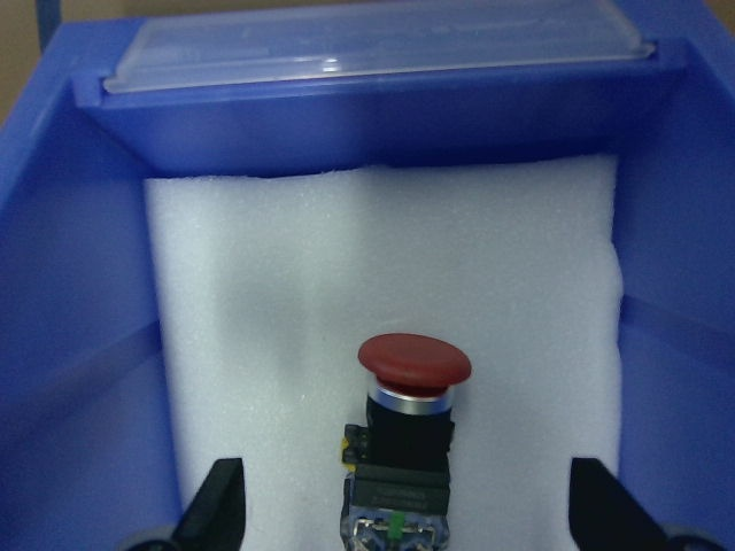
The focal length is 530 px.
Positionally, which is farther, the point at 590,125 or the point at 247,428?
the point at 247,428

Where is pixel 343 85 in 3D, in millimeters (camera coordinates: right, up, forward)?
(-7, 54, 149)

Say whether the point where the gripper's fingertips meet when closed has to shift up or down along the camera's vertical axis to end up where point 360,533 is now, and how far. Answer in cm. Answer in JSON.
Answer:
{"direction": "down", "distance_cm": 2.4}

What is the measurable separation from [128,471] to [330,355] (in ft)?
0.26

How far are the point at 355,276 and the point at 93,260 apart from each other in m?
0.08

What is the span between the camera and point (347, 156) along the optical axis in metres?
0.18

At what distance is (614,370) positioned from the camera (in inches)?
7.72

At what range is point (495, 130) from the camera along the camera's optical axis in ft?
0.56

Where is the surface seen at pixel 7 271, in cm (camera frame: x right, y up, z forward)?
(-9.0, 0.2, 13.1)

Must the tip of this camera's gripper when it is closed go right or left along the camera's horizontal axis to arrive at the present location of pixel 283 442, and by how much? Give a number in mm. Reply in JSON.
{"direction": "left", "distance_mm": 45}

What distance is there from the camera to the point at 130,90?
6.01 inches

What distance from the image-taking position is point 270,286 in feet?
0.63

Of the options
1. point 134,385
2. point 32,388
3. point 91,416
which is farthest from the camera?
point 134,385

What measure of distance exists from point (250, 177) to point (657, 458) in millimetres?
172

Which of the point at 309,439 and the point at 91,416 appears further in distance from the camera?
the point at 309,439

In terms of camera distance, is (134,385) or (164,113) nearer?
(164,113)

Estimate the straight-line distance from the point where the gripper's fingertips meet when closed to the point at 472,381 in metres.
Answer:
0.05

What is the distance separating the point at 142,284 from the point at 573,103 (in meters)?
0.15

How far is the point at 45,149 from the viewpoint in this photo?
0.472ft

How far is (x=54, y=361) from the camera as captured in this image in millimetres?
148

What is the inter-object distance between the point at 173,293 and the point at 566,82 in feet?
0.48

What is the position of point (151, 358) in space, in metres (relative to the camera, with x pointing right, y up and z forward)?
(-0.079, -0.029, 0.192)

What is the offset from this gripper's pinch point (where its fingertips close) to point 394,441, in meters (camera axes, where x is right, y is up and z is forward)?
(-0.005, 0.006, 0.007)

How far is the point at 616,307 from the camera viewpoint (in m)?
0.19

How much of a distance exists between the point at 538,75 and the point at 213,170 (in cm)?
11.4

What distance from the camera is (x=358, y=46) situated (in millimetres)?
154

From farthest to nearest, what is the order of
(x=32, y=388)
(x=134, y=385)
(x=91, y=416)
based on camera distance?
(x=134, y=385) → (x=91, y=416) → (x=32, y=388)
